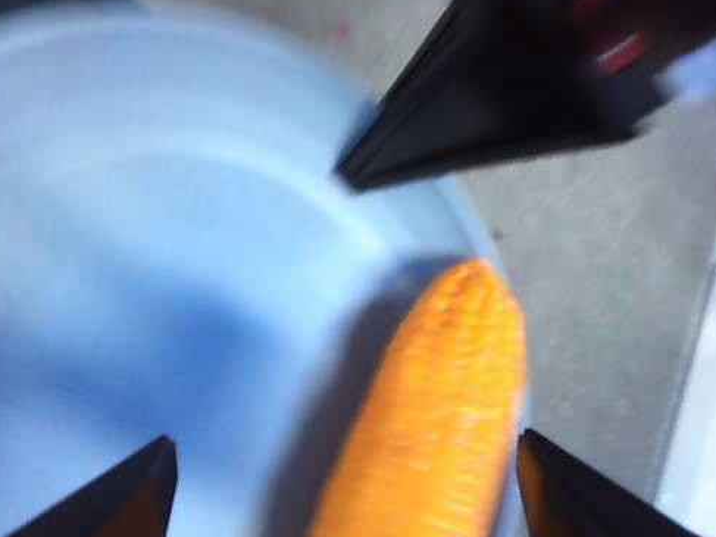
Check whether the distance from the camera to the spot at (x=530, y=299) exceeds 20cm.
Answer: yep
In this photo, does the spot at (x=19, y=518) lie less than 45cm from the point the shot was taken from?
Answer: yep
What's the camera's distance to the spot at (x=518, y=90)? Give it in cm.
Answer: roughly 18.0cm
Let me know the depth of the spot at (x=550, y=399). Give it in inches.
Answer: roughly 13.3in
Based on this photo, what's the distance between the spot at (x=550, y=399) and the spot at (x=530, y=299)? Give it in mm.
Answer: roughly 52mm
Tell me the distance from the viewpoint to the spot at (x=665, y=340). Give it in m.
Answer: roughly 0.373m
